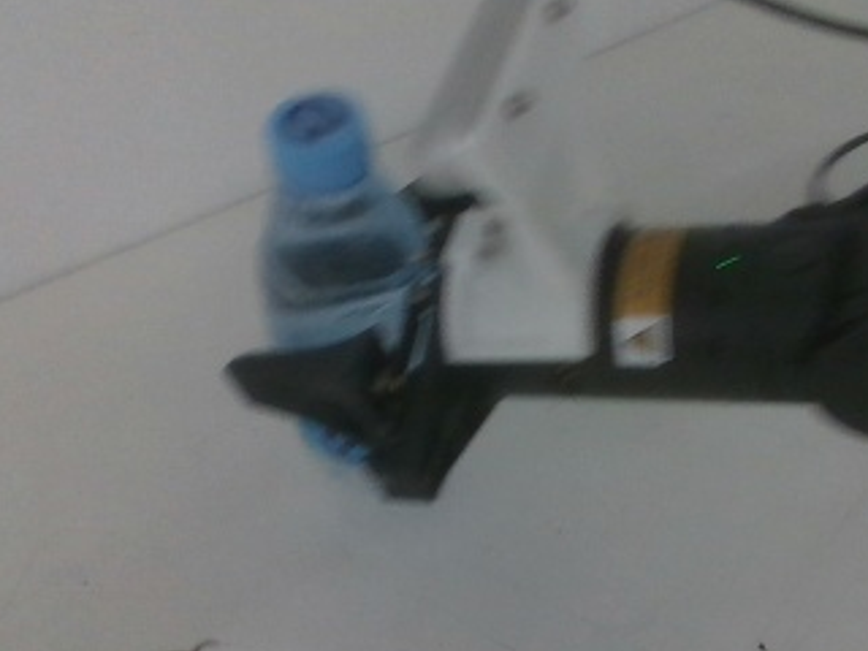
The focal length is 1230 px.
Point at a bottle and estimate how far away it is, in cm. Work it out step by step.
Location: (345, 234)
Endpoints: (343, 96), (343, 340)
Apparent size = 340 - 96 = 244 px
Real size ≈ 7.9 cm
Distance = focal length · real size / apparent size = 1230 · 7.9 / 244 = 39.8 cm
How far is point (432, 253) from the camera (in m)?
0.392
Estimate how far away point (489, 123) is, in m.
0.342
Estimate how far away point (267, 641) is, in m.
0.483
